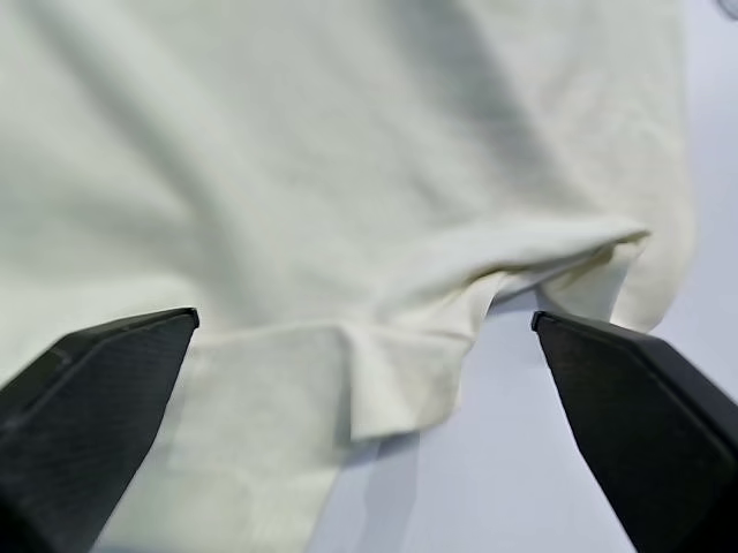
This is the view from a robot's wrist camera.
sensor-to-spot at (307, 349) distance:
12.6 centimeters
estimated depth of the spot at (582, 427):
7.8 centimeters
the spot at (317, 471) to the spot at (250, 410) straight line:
3.2 centimeters
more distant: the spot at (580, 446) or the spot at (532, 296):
the spot at (532, 296)
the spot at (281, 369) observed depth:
12.3 centimeters
